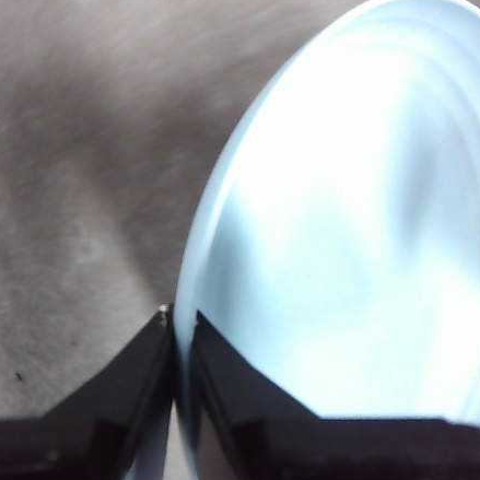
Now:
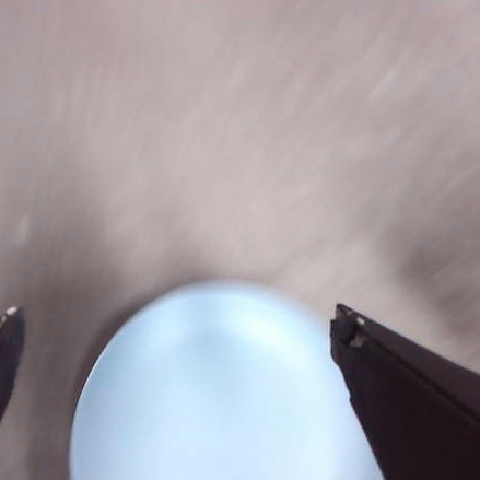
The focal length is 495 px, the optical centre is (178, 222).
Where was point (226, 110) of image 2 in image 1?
out of view
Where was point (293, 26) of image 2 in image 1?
out of view
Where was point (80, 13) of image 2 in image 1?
out of view
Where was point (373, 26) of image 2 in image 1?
out of view
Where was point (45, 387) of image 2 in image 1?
[36, 212]
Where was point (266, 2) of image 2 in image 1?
out of view
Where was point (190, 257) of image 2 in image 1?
[216, 11]
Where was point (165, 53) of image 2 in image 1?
out of view
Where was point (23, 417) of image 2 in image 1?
[14, 252]
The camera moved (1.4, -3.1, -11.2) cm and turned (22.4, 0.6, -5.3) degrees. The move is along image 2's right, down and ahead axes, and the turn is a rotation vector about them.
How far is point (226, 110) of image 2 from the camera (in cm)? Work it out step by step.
Same point in image 1: out of view, so can't triangulate
Depth ≈ 52.4 cm
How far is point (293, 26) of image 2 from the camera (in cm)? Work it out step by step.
Same point in image 1: out of view, so can't triangulate
Depth ≈ 61.3 cm
